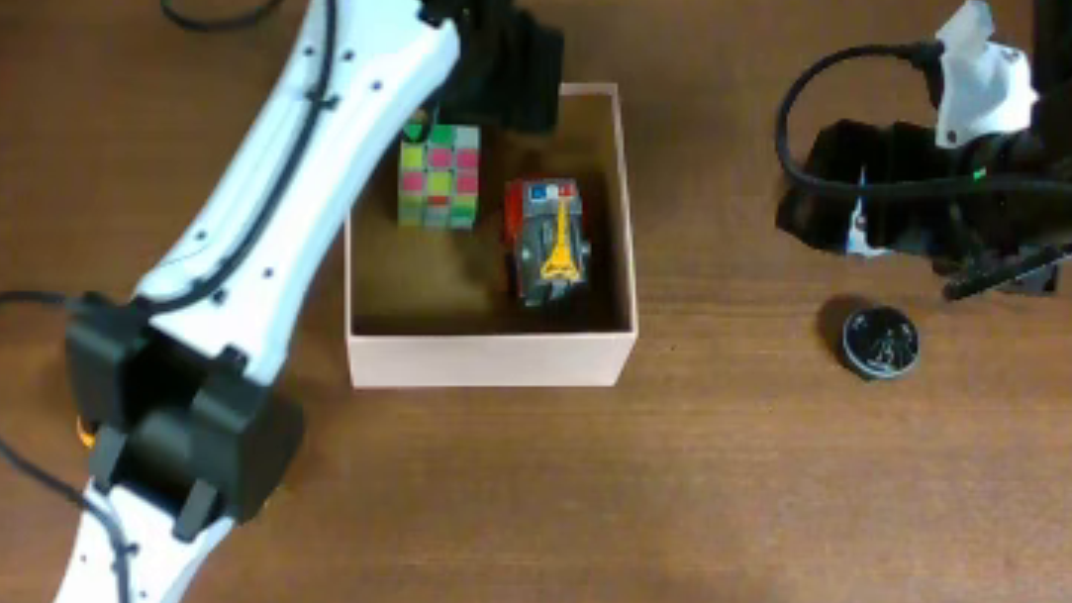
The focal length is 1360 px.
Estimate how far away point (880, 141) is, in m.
0.685
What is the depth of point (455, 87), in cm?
73.6
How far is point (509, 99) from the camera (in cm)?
76.4
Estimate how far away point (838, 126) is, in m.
0.692
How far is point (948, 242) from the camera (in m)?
0.673
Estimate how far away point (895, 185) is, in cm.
67.3
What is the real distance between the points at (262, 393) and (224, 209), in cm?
8.1
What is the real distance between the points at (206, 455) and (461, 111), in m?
0.273
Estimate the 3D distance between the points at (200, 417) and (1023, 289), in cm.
43.4
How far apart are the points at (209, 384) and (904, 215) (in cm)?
35.6
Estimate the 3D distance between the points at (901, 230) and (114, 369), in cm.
38.7
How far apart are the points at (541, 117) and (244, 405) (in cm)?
30.7
